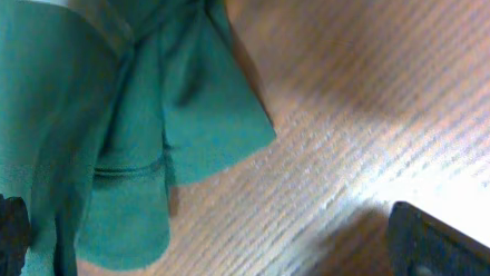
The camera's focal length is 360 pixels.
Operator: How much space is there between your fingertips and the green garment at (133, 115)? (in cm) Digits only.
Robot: 5.2
